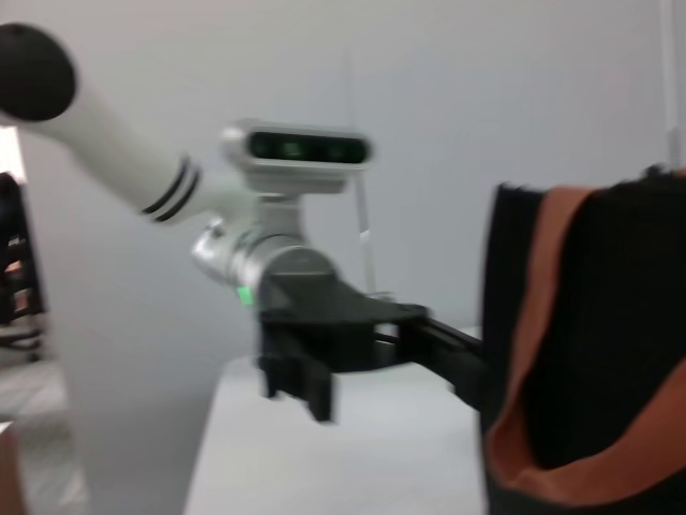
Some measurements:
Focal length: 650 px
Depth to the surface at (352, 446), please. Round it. About 59 centimetres
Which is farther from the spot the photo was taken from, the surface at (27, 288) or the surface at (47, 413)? The surface at (27, 288)
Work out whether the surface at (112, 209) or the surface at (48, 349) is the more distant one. The surface at (48, 349)
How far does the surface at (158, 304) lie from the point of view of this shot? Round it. About 84 centimetres
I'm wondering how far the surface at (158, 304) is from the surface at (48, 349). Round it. About 303 centimetres
